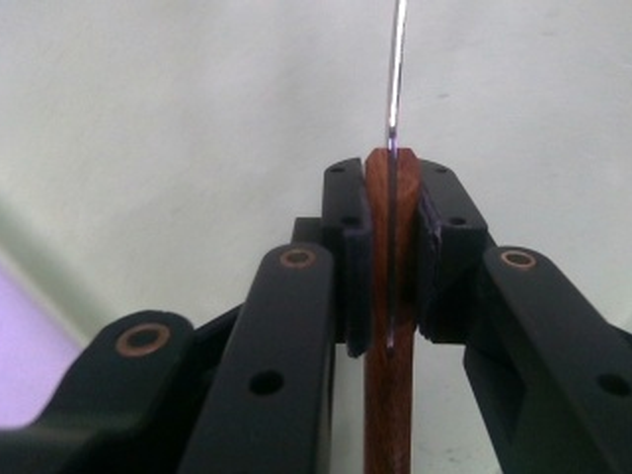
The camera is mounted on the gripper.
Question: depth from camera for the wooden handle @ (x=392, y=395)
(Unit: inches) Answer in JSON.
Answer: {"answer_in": 3.7}

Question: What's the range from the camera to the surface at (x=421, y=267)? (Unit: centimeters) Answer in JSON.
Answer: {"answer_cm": 9.0}

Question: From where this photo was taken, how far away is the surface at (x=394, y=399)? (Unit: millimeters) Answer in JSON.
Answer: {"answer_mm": 95}

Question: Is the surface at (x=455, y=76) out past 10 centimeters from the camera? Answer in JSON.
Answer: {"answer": true}

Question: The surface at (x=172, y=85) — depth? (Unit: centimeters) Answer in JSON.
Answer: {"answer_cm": 12.9}

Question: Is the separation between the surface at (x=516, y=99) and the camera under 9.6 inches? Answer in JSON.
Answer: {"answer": true}

